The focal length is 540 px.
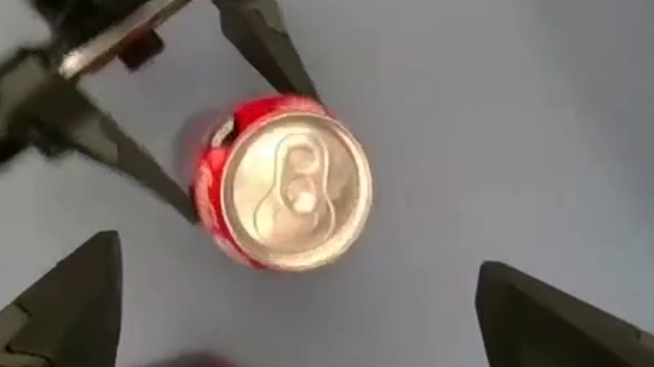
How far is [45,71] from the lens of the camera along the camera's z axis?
6.72 inches

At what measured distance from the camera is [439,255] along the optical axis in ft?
0.936

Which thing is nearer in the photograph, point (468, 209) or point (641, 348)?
point (641, 348)

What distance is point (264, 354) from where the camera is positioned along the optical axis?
0.285m

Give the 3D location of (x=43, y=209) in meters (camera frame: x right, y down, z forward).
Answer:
(-0.177, 0.016, 0.317)

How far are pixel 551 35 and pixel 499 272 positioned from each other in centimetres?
23.9

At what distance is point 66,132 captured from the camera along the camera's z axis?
0.590 ft

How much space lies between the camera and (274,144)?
0.582 feet

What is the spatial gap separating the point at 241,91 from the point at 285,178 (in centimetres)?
15.3

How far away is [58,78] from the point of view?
172 millimetres

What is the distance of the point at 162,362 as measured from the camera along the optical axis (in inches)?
11.41

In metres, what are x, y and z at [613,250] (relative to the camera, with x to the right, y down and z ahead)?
(0.142, 0.034, 0.275)

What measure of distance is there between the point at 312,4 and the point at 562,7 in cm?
13.9

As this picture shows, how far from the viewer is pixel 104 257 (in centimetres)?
8.9

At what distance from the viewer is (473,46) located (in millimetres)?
305

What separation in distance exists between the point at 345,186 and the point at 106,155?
8.2 centimetres

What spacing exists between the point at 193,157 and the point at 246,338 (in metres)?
0.109

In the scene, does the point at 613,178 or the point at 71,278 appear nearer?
the point at 71,278

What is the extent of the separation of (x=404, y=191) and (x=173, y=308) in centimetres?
14.5

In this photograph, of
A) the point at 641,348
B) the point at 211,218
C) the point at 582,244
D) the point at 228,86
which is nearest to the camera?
the point at 641,348

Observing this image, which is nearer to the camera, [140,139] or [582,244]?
[582,244]

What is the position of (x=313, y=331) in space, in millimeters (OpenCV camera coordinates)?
(-7, 80, 285)

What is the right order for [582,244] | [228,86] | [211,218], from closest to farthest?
[211,218], [582,244], [228,86]
